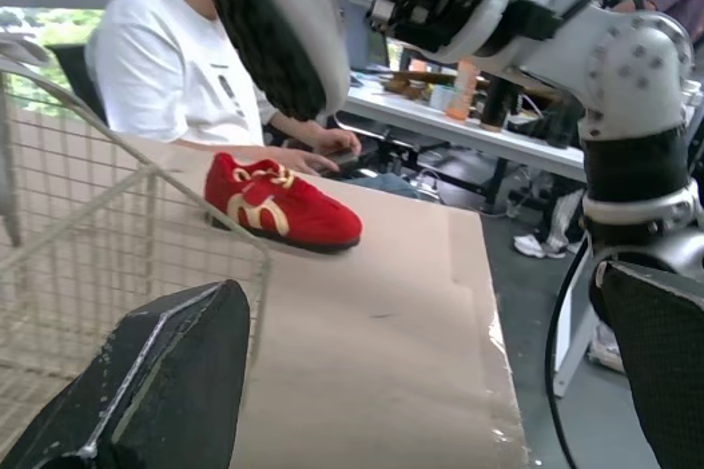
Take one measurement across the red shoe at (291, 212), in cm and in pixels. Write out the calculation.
Real size ~ 16.0 cm
Edges: (211, 167), (349, 246)
Size in the image = sqrt((349 - 211)**2 + (246 - 167)**2) = 159 px
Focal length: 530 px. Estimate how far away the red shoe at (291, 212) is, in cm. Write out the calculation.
Distance from the camera = focal length * real size / size in the image = 530 * 16.0 / 159 = 53.3 cm
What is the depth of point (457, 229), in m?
0.649
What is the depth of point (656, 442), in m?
0.082
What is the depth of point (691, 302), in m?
0.075
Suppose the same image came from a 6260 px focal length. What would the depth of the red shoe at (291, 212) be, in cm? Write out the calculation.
Distance from the camera = focal length * real size / size in the image = 6260 * 16.0 / 159 = 629.9 cm
